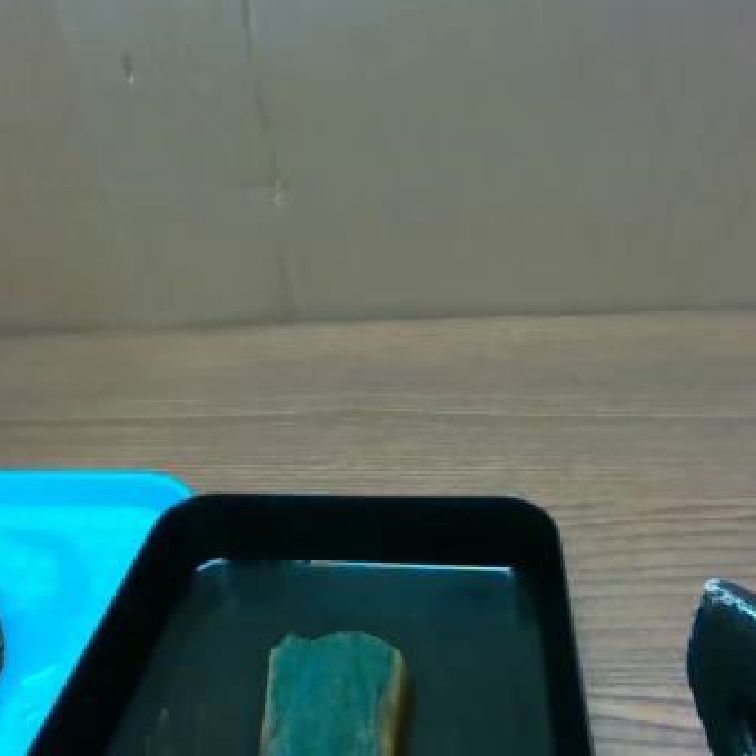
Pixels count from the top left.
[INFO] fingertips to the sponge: 19.0 centimetres
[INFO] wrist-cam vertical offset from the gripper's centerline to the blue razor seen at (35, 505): Blue razor not visible
